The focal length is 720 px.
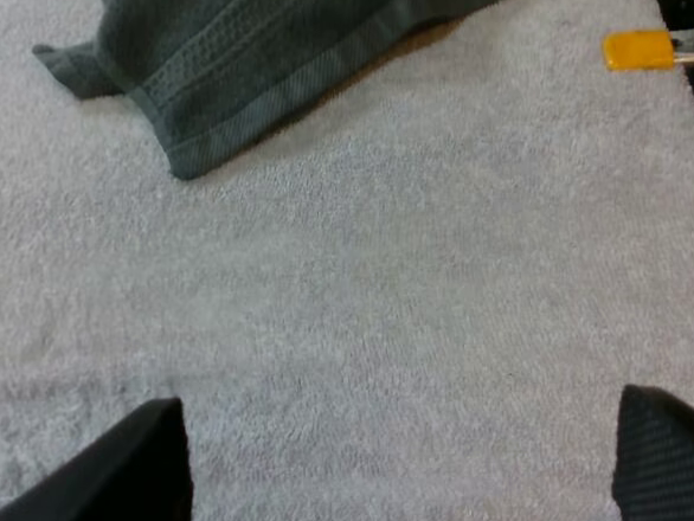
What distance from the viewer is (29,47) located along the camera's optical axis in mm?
484

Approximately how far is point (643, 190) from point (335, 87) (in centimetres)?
17.3

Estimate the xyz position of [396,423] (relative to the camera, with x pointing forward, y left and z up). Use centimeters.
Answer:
(29.0, -2.0, -6.6)

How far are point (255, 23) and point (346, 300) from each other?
173 mm

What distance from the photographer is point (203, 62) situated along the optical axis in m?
0.404

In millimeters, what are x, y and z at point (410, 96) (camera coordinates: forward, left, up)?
(398, -35, 90)

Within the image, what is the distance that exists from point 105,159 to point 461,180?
0.651 ft

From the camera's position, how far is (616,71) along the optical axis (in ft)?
1.260

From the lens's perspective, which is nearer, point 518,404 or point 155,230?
point 518,404

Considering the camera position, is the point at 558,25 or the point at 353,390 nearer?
the point at 353,390

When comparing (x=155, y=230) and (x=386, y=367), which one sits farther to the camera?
(x=155, y=230)

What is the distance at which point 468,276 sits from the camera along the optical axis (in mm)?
325

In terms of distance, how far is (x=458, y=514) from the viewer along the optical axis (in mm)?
265

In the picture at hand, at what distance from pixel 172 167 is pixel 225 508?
7.38 inches

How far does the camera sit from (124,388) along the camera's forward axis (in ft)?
1.050

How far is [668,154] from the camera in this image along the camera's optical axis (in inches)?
13.65

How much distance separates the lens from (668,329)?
29.5cm

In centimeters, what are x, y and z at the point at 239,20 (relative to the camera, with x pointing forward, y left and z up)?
(40.4, 5.9, 13.2)

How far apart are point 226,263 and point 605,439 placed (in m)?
0.188

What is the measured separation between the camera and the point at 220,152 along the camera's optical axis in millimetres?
386

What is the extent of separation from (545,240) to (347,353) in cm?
10.5
